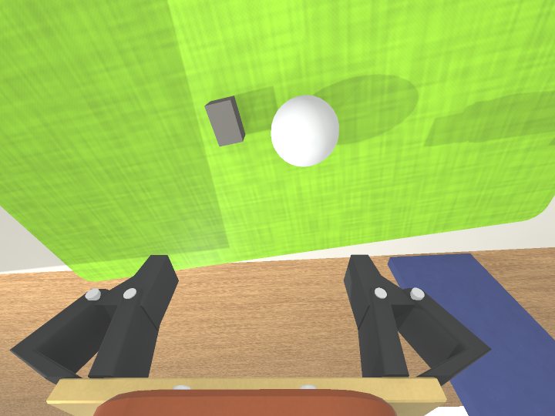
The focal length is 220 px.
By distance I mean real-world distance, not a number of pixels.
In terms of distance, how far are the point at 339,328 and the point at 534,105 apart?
211.6 centimetres

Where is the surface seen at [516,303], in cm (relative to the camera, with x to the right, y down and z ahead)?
(120.8, 48.4, 111.7)

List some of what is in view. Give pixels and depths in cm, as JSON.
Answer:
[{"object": "ball", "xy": [304, 130], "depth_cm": 13.9}, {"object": "block", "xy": [226, 121], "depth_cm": 16.3}]

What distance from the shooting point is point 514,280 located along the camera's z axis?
1575 millimetres

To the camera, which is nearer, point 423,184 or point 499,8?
point 499,8

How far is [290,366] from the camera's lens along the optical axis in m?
2.388

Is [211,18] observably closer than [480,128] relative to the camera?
Yes

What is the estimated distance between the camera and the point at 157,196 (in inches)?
8.72

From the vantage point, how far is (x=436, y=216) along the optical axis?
0.241m

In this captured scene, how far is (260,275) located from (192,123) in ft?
4.655

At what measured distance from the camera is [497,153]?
0.201 m

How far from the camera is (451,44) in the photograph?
0.154 m

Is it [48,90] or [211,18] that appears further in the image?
[48,90]

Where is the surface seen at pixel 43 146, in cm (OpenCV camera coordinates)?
(-20.2, -5.3, 19.1)

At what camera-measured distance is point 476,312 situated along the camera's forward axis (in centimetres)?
109.4

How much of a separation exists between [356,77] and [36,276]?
7.153 feet

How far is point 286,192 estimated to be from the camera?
0.221 m

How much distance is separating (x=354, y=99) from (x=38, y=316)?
267.4 centimetres
